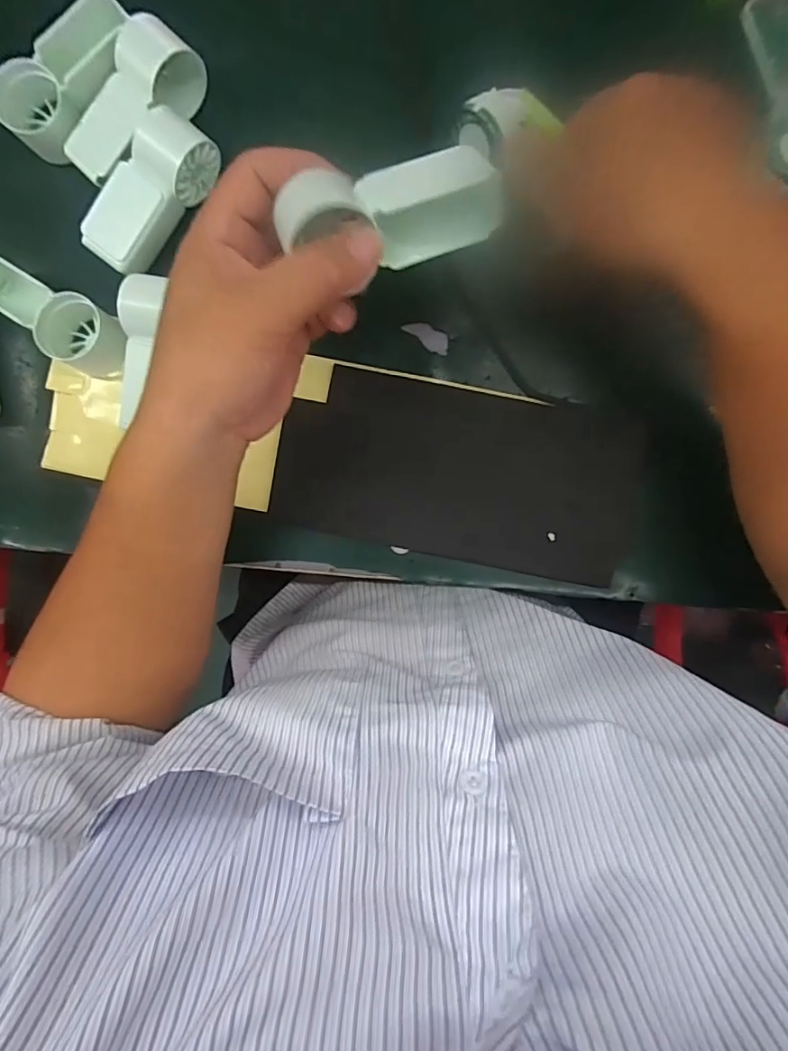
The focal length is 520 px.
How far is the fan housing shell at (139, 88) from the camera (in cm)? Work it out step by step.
Edges: (168, 27), (94, 183)
Physical size ≈ 10.4 cm
Size in the image = √((168 - 94)² + (183 - 27)²) = 173 px
Depth = focal length · physical size / size in the image = 520 · 10.4 / 173 = 31.3 cm
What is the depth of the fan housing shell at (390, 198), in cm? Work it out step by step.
Edges: (275, 231), (503, 195)
Physical size ≈ 9.6 cm
Size in the image = √((503 - 275)² + (231 - 195)²) = 231 px
Depth = focal length · physical size / size in the image = 520 · 9.6 / 231 = 21.6 cm
